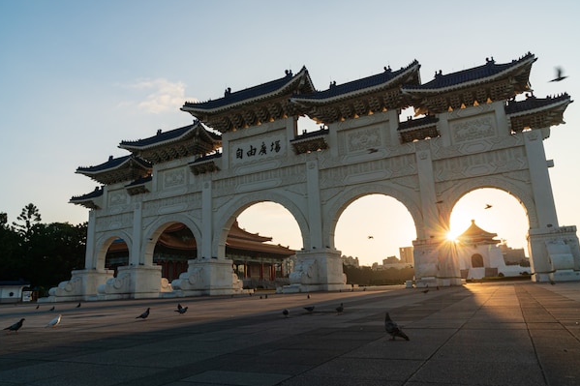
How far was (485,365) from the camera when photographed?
3011 mm

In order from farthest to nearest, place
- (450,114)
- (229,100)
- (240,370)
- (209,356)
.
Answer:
(229,100)
(450,114)
(209,356)
(240,370)

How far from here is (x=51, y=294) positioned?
3060 centimetres

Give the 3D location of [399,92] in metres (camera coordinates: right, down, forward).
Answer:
(5.80, -5.34, 21.64)

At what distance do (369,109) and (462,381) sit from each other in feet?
69.9

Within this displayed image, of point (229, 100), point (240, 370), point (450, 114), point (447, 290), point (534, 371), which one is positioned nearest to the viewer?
point (534, 371)

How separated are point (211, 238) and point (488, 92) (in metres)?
17.9

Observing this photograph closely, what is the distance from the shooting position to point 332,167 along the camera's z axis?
23197 millimetres

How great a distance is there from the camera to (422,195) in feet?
68.2

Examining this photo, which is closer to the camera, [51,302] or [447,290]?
[447,290]

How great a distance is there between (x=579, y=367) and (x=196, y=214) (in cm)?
2600

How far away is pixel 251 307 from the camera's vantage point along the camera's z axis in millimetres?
11877

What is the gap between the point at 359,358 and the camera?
11.4 ft

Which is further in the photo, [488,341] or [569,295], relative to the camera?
[569,295]

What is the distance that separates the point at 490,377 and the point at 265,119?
2400 centimetres

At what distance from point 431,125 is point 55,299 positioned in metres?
28.5

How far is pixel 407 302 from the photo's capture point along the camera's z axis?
10379 mm

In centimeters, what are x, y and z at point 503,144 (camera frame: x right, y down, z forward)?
(1035, -234, 1975)

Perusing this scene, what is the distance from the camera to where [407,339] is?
420 centimetres

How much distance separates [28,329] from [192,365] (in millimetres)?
6293

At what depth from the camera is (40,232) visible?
41.5 metres

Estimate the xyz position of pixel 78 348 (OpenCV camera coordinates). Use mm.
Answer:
(-2541, 1875, 4925)
